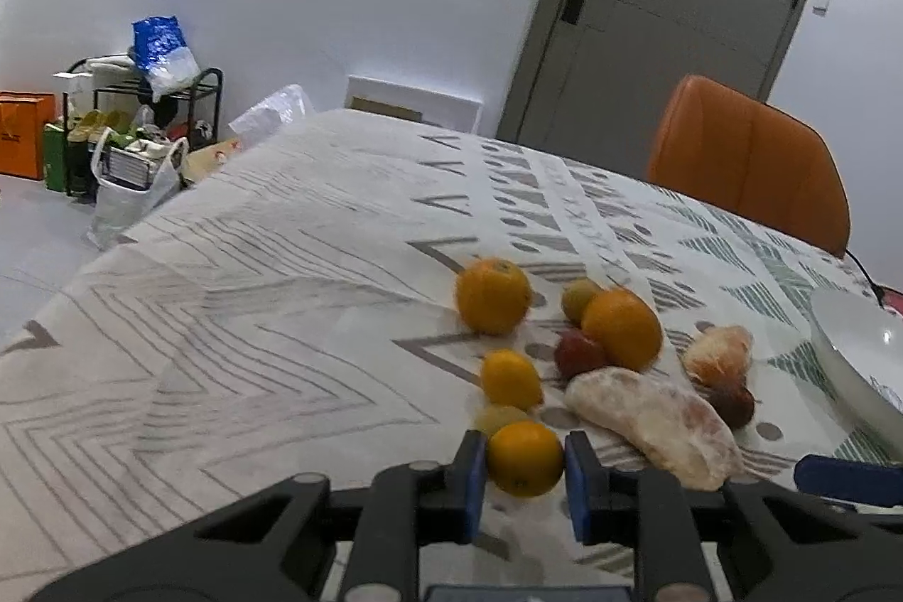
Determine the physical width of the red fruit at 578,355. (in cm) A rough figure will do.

roughly 2 cm

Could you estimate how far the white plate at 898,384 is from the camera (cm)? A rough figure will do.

Close to 36 cm.

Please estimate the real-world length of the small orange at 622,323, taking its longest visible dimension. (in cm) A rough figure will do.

My estimate is 4 cm.

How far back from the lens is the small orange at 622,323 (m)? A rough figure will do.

0.25 m from the camera.

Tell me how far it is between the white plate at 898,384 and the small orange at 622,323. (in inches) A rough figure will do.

They're about 12 in apart.

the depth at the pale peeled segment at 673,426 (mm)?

It's roughly 225 mm from the lens.

